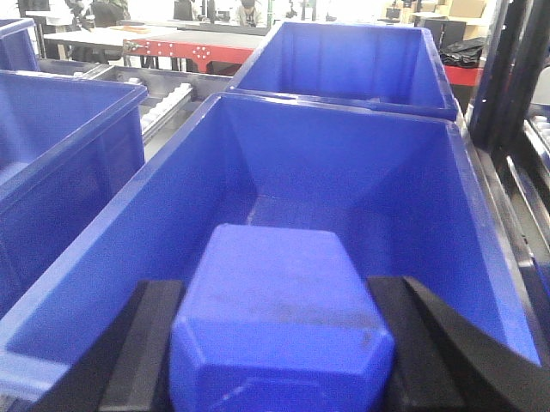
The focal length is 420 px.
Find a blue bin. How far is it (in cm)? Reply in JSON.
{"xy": [376, 68], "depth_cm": 102.8}
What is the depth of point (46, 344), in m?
0.315
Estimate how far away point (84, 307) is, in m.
0.354
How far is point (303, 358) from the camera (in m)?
0.071
